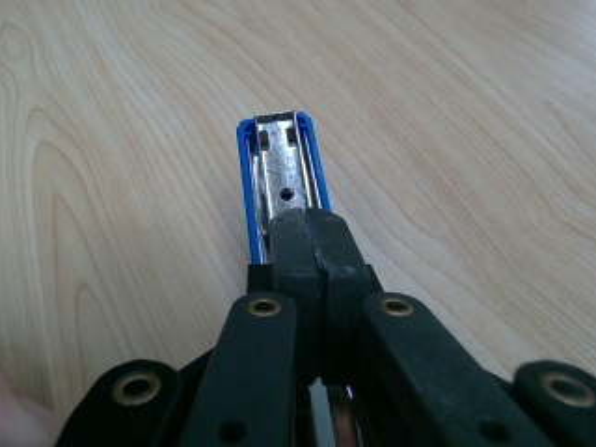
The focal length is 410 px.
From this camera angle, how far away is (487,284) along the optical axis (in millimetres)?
152

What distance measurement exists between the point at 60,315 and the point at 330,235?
0.117 m

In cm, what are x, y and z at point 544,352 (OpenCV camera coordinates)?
(8.1, 4.3, 13.8)

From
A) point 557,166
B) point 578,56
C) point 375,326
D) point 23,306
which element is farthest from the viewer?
point 578,56

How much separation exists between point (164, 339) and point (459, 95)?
0.581 ft

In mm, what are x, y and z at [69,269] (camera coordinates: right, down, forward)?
(-92, 18, 157)

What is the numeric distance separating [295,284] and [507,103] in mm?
176

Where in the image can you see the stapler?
[282, 162]

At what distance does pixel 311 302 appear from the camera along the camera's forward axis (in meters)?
0.078

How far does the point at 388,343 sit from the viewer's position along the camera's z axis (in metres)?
0.062

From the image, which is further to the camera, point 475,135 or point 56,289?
point 475,135

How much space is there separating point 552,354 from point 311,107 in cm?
14.3

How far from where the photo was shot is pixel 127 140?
19.4 cm

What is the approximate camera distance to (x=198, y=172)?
0.182 m

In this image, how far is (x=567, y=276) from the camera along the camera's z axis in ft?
0.502

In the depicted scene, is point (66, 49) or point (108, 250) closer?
point (108, 250)

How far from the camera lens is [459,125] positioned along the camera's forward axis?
195mm

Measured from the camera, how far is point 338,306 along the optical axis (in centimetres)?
7.7
